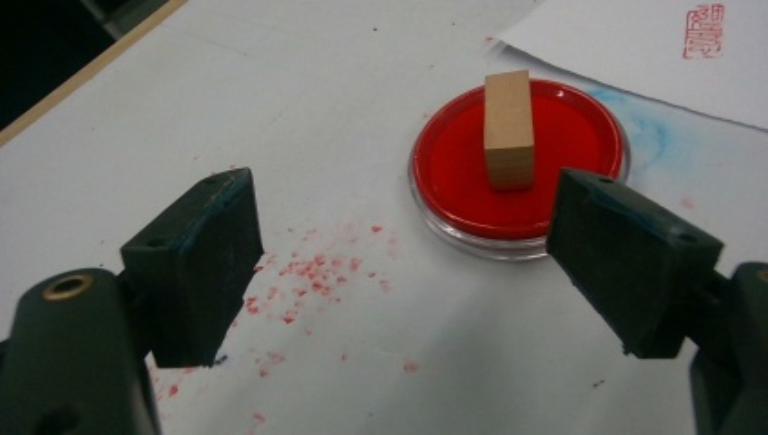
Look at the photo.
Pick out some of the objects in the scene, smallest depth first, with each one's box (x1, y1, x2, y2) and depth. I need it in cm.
- wooden stamp block: [484, 71, 534, 190], 12.6 cm
- red ink pad: [409, 80, 629, 259], 14.7 cm
- white paper sheet: [498, 0, 768, 129], 15.9 cm

